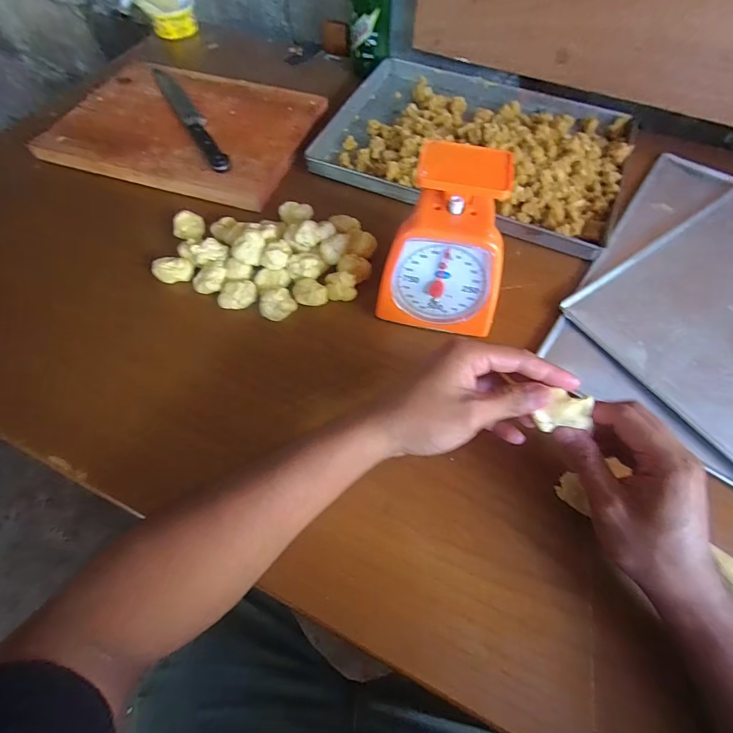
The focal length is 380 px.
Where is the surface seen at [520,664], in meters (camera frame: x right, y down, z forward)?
(0.116, 0.225, 0.287)

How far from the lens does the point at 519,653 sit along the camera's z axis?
290mm

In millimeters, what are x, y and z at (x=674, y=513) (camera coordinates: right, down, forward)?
(197, 94, 243)

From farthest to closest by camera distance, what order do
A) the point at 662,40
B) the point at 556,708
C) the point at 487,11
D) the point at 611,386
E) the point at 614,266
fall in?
the point at 487,11 → the point at 662,40 → the point at 614,266 → the point at 611,386 → the point at 556,708

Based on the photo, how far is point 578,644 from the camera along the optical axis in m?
0.288

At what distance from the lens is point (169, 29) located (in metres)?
0.741

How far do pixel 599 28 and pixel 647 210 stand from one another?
265 millimetres

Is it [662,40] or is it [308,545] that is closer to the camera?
[308,545]

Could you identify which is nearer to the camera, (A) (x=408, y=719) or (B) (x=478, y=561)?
(B) (x=478, y=561)

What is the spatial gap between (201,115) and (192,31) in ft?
1.195

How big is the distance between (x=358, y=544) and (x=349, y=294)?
25.8 cm

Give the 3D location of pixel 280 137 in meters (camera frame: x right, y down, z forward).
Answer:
(-0.127, -0.337, 0.561)

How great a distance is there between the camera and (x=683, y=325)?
0.422 m

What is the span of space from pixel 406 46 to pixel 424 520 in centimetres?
76.0

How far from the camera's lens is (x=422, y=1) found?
0.589m

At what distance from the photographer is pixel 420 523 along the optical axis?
0.339 m

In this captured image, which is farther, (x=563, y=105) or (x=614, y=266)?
(x=563, y=105)

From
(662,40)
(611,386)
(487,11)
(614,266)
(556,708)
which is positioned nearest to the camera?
(556,708)

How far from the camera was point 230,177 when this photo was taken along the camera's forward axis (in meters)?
0.522

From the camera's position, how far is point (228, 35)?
76.7 centimetres

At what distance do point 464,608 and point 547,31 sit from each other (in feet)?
2.478

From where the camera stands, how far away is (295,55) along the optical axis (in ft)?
2.408

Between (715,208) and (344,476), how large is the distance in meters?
0.622
